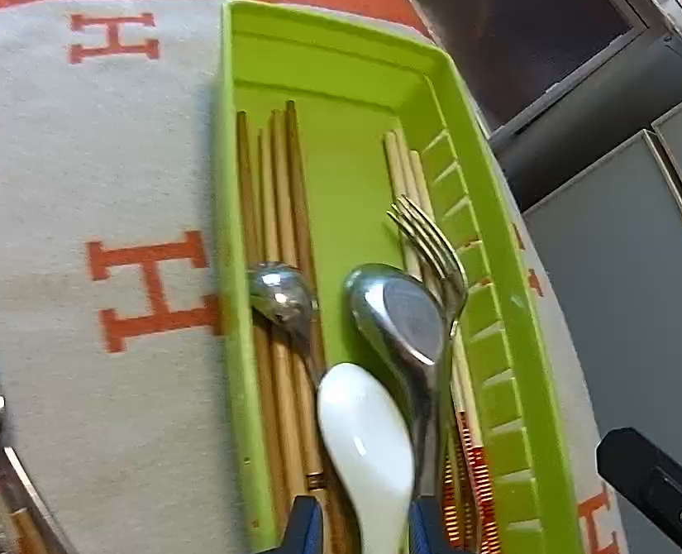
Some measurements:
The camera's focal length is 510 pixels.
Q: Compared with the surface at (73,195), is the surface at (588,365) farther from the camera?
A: Yep
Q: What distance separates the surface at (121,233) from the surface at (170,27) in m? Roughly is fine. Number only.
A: 0.13
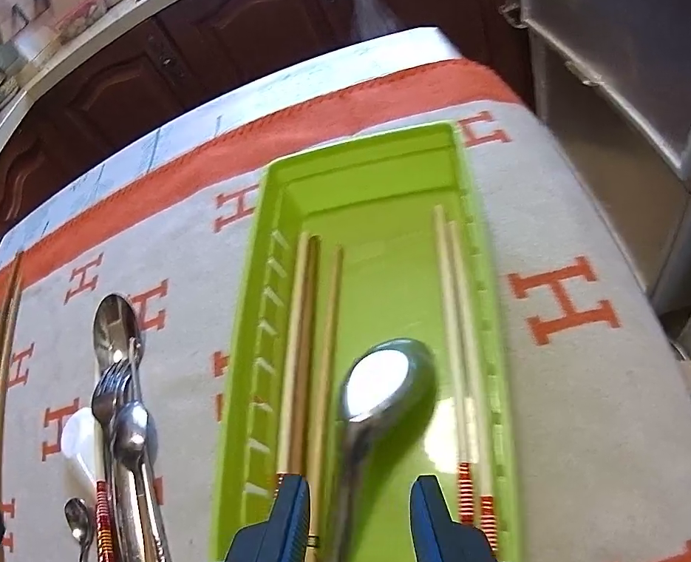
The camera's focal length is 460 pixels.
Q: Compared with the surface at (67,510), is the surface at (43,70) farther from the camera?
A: Yep
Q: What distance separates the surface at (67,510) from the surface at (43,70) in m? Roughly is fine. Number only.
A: 1.11
